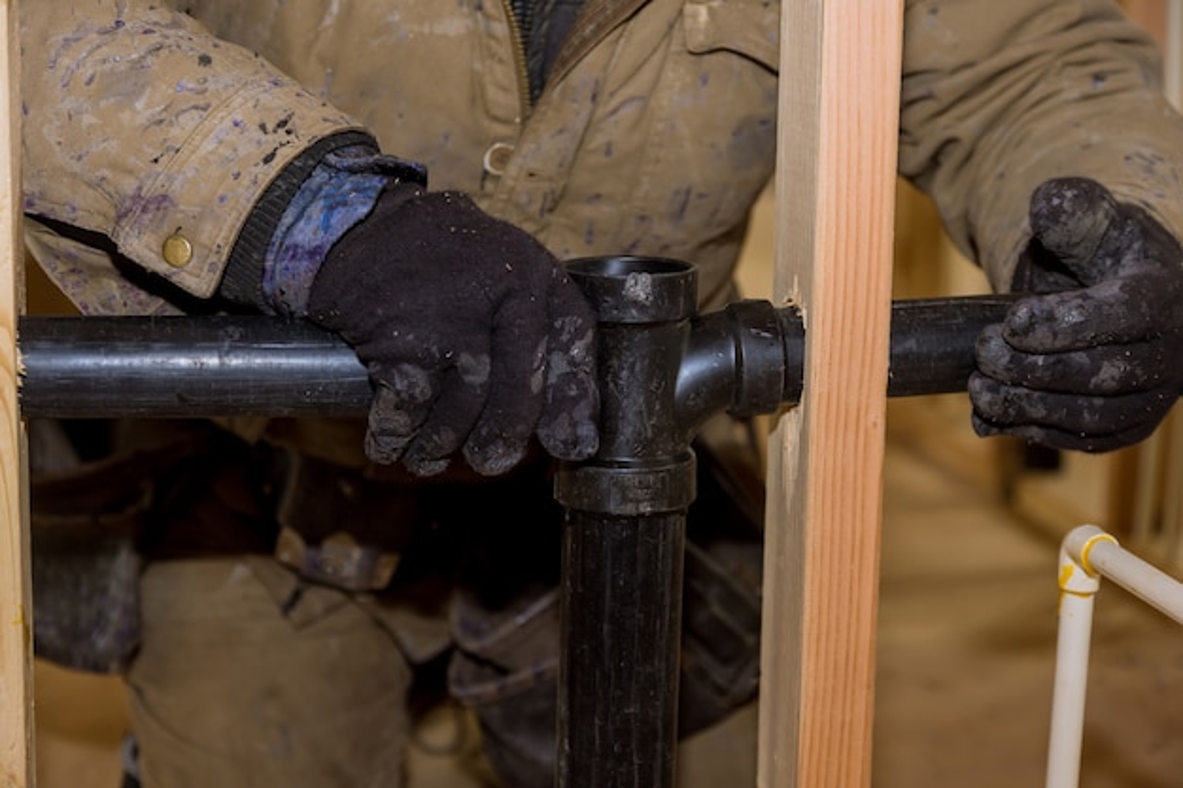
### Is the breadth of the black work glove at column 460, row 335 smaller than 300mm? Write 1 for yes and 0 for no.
1

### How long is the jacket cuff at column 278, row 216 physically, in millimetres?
Roughly 111mm

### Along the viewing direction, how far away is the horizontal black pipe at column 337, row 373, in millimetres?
Roughly 1166mm

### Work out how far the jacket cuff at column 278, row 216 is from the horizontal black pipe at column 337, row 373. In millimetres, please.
Roughly 122mm

